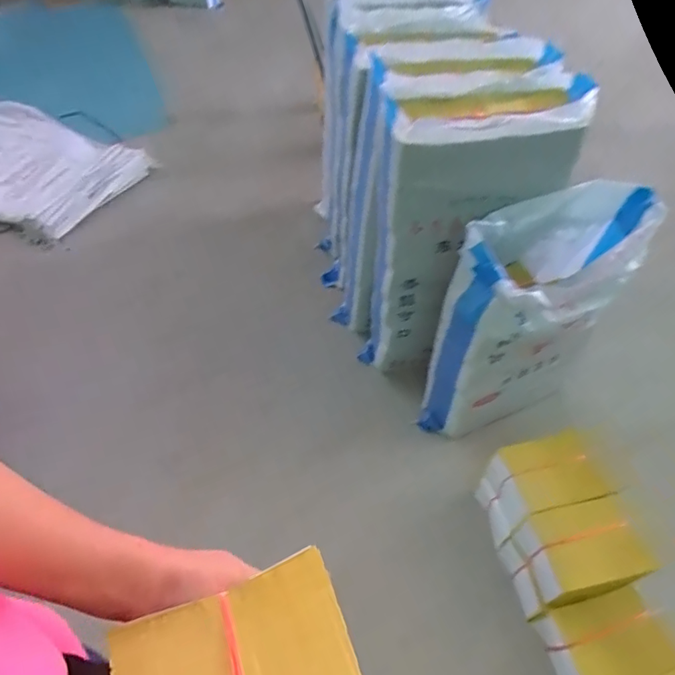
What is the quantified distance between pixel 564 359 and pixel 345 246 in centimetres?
74.8

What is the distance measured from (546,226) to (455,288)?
25.7 centimetres

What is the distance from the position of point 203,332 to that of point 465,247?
1.06m

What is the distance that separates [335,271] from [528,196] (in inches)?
29.28

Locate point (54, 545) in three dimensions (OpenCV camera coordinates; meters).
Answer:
(-0.199, 0.147, 0.358)

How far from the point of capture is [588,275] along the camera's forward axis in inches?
41.76

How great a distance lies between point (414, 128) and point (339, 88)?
0.63 meters

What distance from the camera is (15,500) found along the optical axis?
0.35 m

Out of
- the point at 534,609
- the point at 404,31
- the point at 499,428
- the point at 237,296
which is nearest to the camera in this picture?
the point at 534,609

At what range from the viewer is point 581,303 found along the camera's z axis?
1.09 m

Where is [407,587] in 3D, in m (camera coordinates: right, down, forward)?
(0.174, 0.621, 1.260)

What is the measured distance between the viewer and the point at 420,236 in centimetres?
120.5

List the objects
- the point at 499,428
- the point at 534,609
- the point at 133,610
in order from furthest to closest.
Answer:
the point at 499,428, the point at 534,609, the point at 133,610

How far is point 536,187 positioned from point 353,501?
91.8 centimetres

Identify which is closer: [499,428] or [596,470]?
[596,470]

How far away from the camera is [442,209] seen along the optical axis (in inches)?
45.21

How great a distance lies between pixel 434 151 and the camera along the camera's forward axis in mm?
1036

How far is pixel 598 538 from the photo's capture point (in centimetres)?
104.9

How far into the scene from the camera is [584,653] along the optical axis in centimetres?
102.1

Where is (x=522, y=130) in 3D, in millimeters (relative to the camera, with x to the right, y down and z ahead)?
(374, -417, 1026)

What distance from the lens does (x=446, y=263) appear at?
1258 millimetres

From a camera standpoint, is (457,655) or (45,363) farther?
(45,363)

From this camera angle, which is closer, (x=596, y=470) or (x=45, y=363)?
(x=596, y=470)
